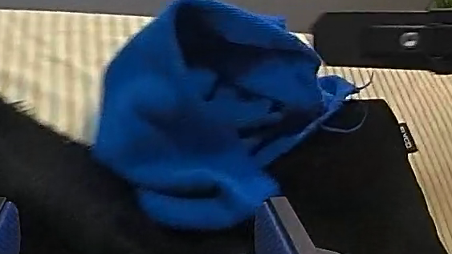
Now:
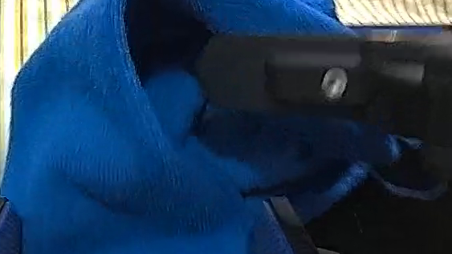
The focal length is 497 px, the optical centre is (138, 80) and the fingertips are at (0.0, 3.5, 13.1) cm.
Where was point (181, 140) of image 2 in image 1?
[204, 96]
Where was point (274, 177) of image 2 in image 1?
[259, 120]
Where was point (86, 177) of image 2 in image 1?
[150, 112]
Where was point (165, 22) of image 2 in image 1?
[198, 34]
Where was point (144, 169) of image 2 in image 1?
[184, 110]
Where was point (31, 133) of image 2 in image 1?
[117, 91]
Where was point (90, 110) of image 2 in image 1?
[154, 77]
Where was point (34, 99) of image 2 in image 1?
[119, 72]
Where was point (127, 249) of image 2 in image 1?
[170, 159]
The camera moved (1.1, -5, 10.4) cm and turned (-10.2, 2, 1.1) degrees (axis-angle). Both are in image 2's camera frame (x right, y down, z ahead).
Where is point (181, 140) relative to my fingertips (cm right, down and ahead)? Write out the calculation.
Match in image 1: (204, 96)
Lens distortion: small
With the camera's turn undone = (204, 96) rotated by (10.2, -2, -1.1) degrees = (186, 6)
Shift in y = 6 - 140 = -134 px
Pixels from centre = 6 - 80 = -74 px
Depth = (focal length * move down - pixels from centre * move ahead) / shift = (497 * (-5) - (-74) * 10.4) / (-134) = (-2485 - (-769.6)) / (-134) = -1715.4 / (-134) = 12.8 cm
Right of the camera = (x - centre x) * depth / focal length = (181 - 138) * 12.8 / 497 = 1.1 cm
Down from the camera = (y - centre y) * depth / focal length = (140 - 80) * 12.8 / 497 = 1.5 cm
From the fingertips = (right, down, depth) - fingertips = (1.1, 1.5, 12.8) - (0.0, 3.5, 13.1) = (1.1, -2.0, -0.3) cm
Is that point where the fingertips would close? no
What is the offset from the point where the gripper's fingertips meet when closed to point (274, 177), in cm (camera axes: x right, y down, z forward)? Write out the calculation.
Match in image 1: (259, 120)
Lens distortion: small
With the camera's turn undone = (259, 120) rotated by (10.2, -2, -1.1) degrees = (241, 29)
Shift in y = 29 - 177 = -148 px
Pixels from centre = 29 - 80 = -51 px
Depth = (focal length * move down - pixels from centre * move ahead) / shift = (497 * (-5) - (-51) * 10.4) / (-148) = (-2485 - (-530.4)) / (-148) = -1954.6 / (-148) = 13.2 cm
Right of the camera: about 3.7 cm
Down from the camera: about 2.7 cm
From the fingertips = (right, down, depth) - fingertips = (3.7, 2.7, 13.2) - (0.0, 3.5, 13.1) = (3.7, -0.8, 0.1) cm
Is that point where the fingertips would close? maybe
